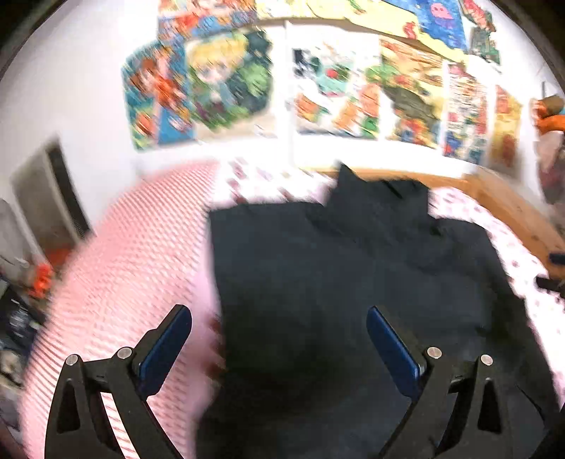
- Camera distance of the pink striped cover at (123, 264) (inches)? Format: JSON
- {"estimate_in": 7.5}
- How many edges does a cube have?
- A cube has 12 edges.
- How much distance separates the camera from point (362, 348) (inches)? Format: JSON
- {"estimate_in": 6.3}
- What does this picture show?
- It shows a dark piece of clothing laid out on a bed, with gripper fingers in front of it and bright posters on the wall behind.
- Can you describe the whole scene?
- A dark garment is spread out on a bed with pink and white patterned bedding, and two black and blue gripper fingers reach in from the bottom edge. Colourful cartoon-style pictures cover the white wall behind the bed. Some dim, blurry items can be seen at the left side.
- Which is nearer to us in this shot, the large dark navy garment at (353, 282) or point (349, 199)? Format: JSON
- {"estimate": "large dark navy garment at (353, 282)"}
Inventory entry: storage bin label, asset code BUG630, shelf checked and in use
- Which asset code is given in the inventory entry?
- The asset code given is BUG630.
